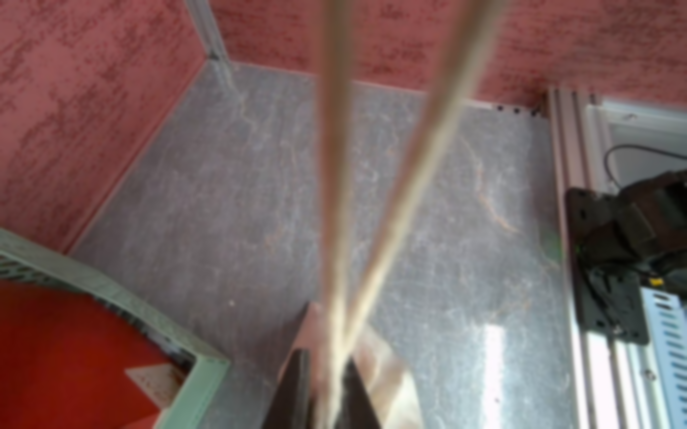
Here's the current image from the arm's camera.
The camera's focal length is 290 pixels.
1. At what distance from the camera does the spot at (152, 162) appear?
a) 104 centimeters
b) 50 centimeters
b)
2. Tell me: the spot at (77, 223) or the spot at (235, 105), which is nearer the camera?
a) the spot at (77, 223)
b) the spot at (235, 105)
a)
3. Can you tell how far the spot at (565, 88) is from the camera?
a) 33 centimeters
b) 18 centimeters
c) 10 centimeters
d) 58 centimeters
d)
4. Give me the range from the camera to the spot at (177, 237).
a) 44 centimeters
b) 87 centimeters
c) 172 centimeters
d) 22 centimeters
a)
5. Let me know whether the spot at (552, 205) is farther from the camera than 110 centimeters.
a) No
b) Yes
a)
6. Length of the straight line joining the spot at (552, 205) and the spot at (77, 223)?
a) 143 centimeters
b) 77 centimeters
b)
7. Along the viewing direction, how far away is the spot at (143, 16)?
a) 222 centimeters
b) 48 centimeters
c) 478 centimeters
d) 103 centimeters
b)
